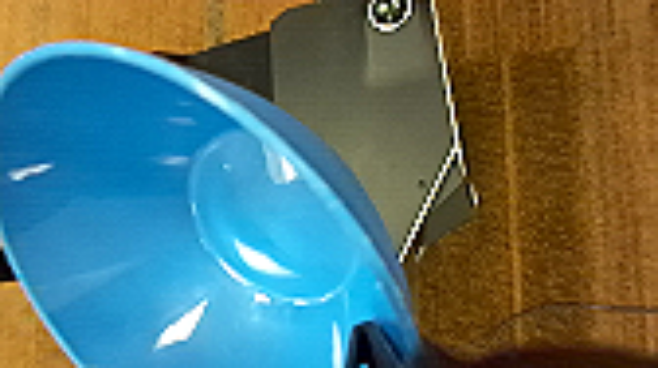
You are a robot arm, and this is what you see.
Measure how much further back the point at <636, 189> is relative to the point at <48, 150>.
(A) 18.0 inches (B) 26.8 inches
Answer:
A
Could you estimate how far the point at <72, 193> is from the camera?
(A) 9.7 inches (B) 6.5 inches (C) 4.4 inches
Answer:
B
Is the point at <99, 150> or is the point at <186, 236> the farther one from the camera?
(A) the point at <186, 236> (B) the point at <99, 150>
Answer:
A
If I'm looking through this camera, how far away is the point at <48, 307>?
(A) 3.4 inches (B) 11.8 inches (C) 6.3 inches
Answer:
C
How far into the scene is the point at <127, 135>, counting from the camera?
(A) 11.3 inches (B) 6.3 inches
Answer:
B
